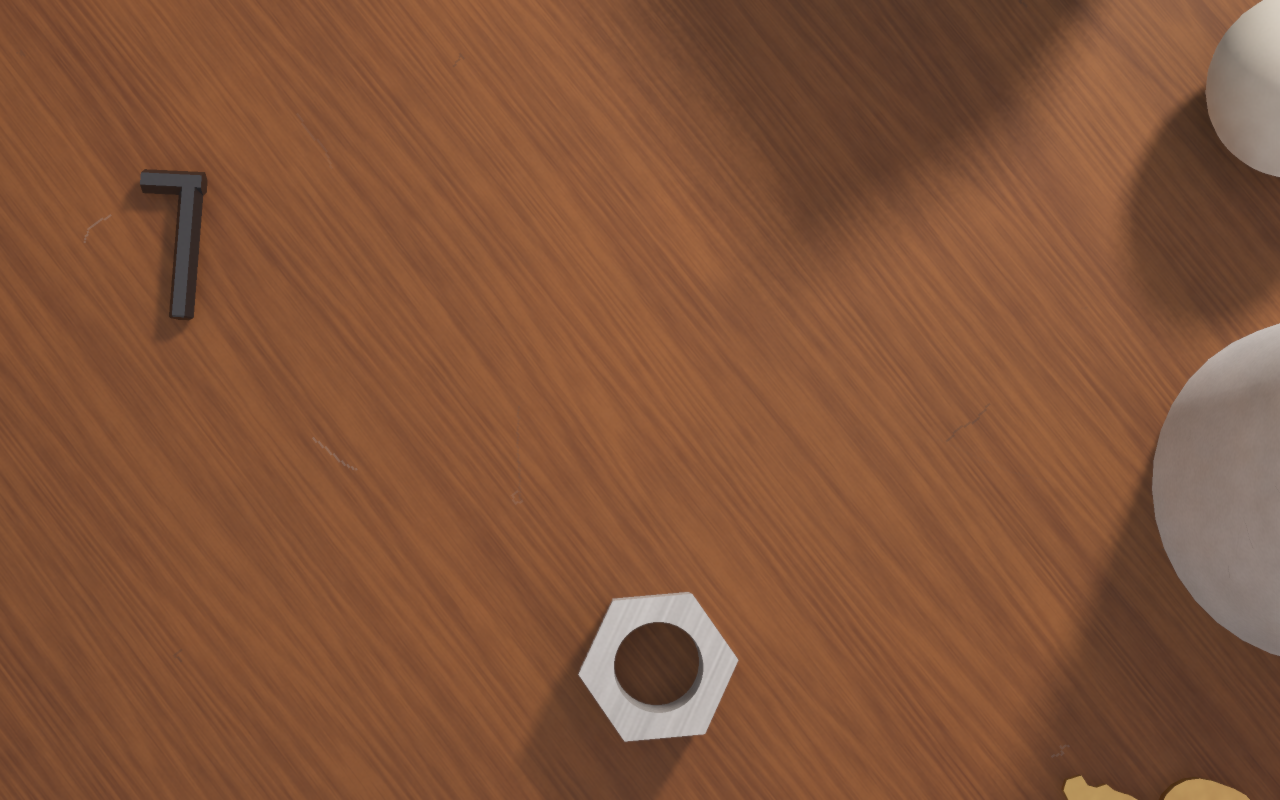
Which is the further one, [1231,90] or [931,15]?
[931,15]

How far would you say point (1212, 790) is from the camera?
347 mm

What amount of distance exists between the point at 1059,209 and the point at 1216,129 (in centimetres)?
4.1

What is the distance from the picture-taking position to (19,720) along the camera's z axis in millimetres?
346

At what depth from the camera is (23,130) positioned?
0.36m

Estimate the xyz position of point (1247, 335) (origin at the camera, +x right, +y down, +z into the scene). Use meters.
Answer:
(0.152, -0.016, 0.362)

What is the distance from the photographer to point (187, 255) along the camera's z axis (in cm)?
35.3

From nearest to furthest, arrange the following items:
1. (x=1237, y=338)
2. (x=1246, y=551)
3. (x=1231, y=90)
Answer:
1. (x=1246, y=551)
2. (x=1231, y=90)
3. (x=1237, y=338)

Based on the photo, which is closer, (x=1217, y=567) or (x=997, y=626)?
(x=1217, y=567)

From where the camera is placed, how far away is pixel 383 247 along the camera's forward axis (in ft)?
1.18

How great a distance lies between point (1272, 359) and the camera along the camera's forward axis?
31.3cm

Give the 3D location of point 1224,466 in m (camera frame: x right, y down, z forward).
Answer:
(0.128, 0.015, 0.316)

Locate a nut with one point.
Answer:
(684, 708)

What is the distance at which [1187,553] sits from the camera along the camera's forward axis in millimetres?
343

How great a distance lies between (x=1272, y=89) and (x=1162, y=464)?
91 millimetres

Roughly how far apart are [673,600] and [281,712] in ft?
0.32

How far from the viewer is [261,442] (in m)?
0.35

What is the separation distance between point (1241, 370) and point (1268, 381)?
0.02m
